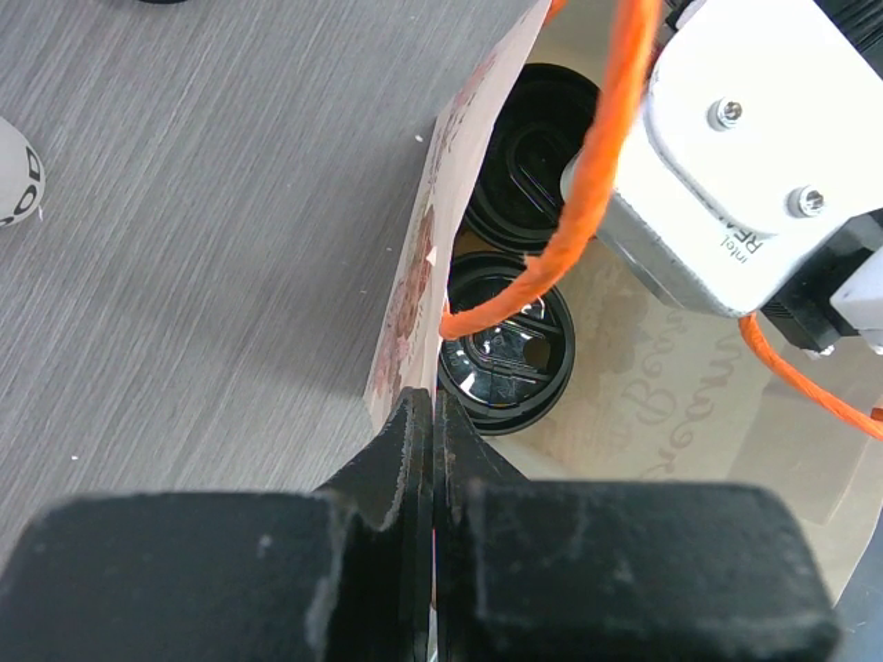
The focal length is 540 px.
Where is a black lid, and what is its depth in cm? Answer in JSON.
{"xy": [547, 113], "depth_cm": 25.6}
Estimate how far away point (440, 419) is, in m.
0.118
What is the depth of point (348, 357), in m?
0.378
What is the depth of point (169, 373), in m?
0.346
